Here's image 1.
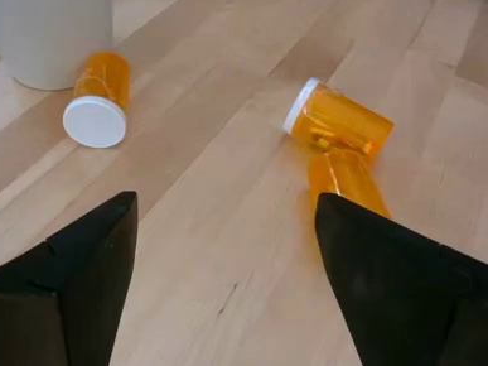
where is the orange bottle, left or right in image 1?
Left
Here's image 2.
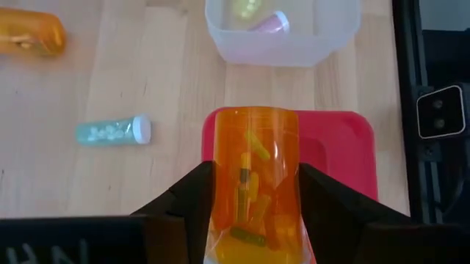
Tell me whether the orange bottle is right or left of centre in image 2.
Left
